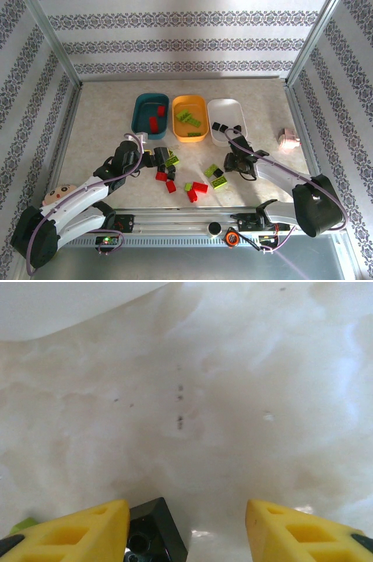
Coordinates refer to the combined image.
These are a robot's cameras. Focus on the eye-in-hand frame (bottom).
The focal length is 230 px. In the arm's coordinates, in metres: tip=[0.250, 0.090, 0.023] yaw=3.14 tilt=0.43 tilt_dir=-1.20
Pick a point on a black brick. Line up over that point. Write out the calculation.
Black brick: at (154, 528)
Where the gripper would land: (193, 497)
Offset right in the image ≈ -0.015 m
Offset up in the image ≈ -0.008 m
Image right, in the arm's axes = (cos(yaw), sin(yaw)) = (cos(3.14), sin(3.14)) = (-1.000, 0.002)
Image up, in the arm's axes = (-sin(yaw), cos(yaw)) = (-0.002, -1.000)
Move = offset right × image right + offset up × image up = -0.015 × (-1.000, 0.002) + (-0.008) × (-0.002, -1.000) = (0.015, 0.008) m
Target = tip + move = (0.250, 0.090) + (0.015, 0.008) = (0.265, 0.098) m
Length of the move = √(0.015² + 0.008²) = 0.017 m
Lined up to begin with (within 0.02 m)? 0.017 < 0.02, so yes
